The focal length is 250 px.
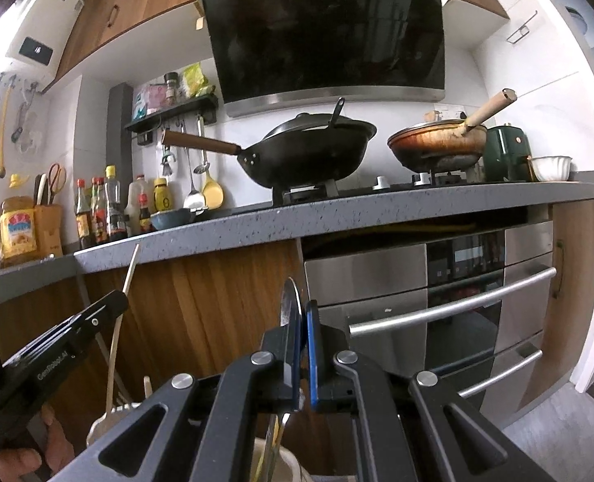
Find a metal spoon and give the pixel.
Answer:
[290, 307]

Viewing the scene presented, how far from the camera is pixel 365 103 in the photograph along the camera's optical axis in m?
0.885

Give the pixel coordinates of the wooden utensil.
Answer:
(126,282)

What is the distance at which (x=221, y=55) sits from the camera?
69.1 cm

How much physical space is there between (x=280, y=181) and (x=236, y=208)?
14.88 inches

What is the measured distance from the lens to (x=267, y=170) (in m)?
0.577

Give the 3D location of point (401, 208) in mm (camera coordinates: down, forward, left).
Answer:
(-48, 339, -149)

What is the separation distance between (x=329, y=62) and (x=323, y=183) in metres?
0.520

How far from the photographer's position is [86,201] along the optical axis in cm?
61.4

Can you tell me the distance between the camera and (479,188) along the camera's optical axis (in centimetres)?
33.1

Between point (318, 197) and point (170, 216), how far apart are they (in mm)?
412

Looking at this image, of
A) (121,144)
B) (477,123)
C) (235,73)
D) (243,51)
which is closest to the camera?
(477,123)

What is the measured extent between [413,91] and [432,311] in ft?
2.943

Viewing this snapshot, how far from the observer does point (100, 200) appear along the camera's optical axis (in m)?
0.663

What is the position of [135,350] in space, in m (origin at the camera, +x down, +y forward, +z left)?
(0.228, 0.412, 0.341)

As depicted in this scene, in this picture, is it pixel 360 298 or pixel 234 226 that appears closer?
pixel 234 226

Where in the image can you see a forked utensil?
[112,413]

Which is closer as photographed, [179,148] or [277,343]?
[277,343]

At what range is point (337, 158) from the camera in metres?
0.572

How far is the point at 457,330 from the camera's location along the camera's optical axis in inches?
15.40
